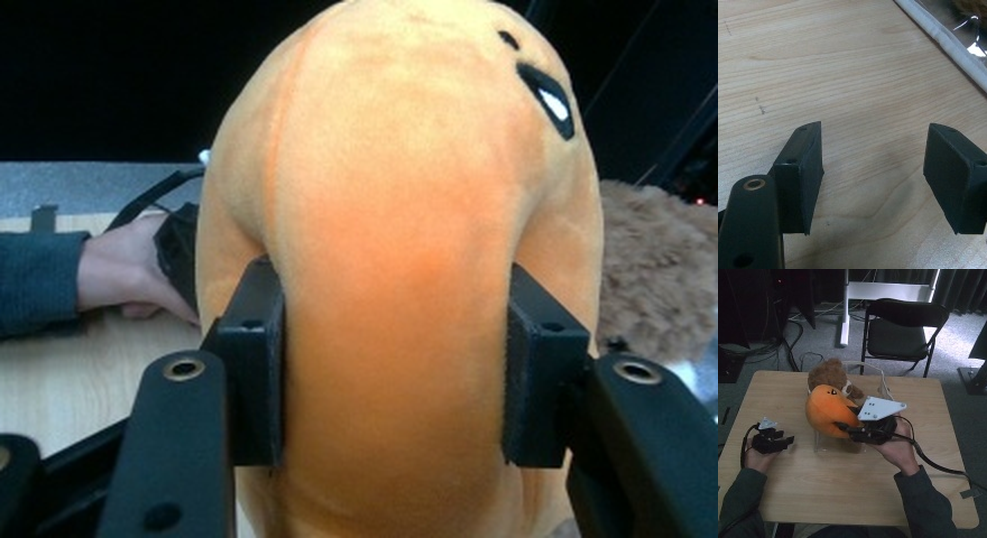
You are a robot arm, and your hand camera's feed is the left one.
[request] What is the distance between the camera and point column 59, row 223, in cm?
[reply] 47.0 cm
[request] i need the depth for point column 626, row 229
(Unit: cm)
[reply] 22.7 cm
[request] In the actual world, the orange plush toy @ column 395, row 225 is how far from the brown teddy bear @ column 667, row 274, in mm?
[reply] 190 mm
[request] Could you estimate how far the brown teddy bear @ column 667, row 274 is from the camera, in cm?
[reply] 22.0 cm
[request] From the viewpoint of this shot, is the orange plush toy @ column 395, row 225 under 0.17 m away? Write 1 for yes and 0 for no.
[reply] 1
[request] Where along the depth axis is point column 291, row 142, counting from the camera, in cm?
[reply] 8.3 cm
